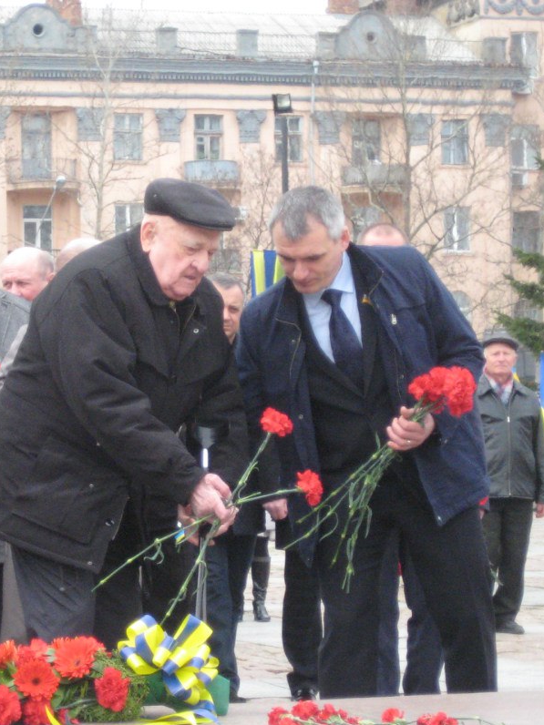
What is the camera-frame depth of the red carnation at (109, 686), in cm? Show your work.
Edges: (113, 667), (113, 712)
Real size across the line of sight: about 12.3 cm
Size in pixels = 712 - 667 = 45 px
Focal length: about 1730 px
Distance = focal length * real size / size in pixels = 1730 * 12.3 / 45 = 472.9 cm
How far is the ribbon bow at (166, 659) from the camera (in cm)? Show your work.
Edges: (117, 646), (216, 715)
Real size across the line of sight: about 33.4 cm
Size in pixels = sqrt((216 - 117)^2 + (715 - 646)^2) = 121 px
Distance = focal length * real size / size in pixels = 1730 * 33.4 / 121 = 477.5 cm
